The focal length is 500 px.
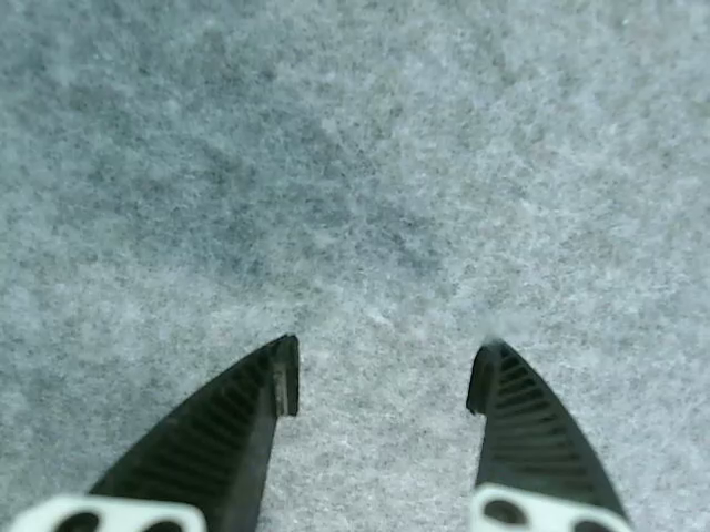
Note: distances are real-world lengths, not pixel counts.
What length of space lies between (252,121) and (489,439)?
0.094 m

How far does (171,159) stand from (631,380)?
5.89 inches

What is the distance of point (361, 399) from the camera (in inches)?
6.02

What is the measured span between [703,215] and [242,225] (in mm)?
130

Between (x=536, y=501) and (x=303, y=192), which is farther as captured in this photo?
(x=303, y=192)

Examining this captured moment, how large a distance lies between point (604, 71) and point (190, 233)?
11.8 centimetres

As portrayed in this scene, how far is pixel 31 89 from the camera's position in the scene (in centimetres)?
12.7

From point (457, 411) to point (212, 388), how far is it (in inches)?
3.26

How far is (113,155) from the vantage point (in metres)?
0.132

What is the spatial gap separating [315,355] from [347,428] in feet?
0.086

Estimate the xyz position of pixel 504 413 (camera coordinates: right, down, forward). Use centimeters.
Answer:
(3.0, 3.0, 9.8)

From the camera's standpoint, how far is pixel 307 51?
128 millimetres

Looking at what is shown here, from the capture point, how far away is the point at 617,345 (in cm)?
15.2

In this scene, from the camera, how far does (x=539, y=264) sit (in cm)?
14.5

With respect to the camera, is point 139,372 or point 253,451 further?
point 139,372

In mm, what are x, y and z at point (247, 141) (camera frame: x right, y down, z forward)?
(-26, -32, 132)

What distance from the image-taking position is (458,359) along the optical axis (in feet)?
0.496

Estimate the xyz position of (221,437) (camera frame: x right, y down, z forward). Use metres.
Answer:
(-0.023, 0.032, 0.092)

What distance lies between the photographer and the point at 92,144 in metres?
0.131

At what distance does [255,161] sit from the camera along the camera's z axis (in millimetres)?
134

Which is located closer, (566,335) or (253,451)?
(253,451)
